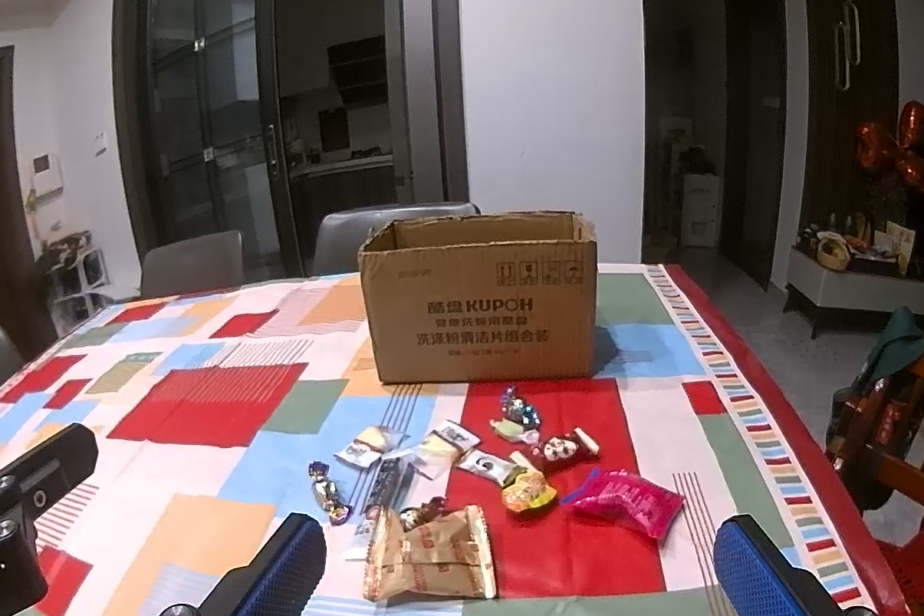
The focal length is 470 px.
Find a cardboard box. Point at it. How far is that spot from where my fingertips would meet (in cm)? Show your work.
Where the fingertips would meet: at (524, 506), depth ≈ 12.9 cm
Cardboard box: at (481, 295), depth ≈ 45.4 cm
Ahead = object depth - fingertip depth = 45.4 - 12.9 = 32.5 cm
Right of the fingertips ≈ -3.9 cm
Down from the fingertips ≈ -11.4 cm
Distance = sqrt(ahead^2 + right^2 + down^2) = sqrt(32.5^2 + (-3.9)^2 + (-11.4)^2) = 34.7 cm
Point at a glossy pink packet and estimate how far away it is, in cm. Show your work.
Pixel: (621, 496)
Edges: (617, 521), (634, 474)
Apparent span = sqrt((634 - 617)^2 + (521 - 474)^2) = 50 px
Physical span ≈ 3.7 cm
Distance = focal length * physical span / apparent span = 470 * 3.7 / 50 = 34.8 cm
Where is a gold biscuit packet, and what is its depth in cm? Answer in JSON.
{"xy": [442, 555], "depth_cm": 28.1}
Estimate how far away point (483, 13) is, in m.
1.192
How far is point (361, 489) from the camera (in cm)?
37.3
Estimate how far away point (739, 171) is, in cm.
300.3
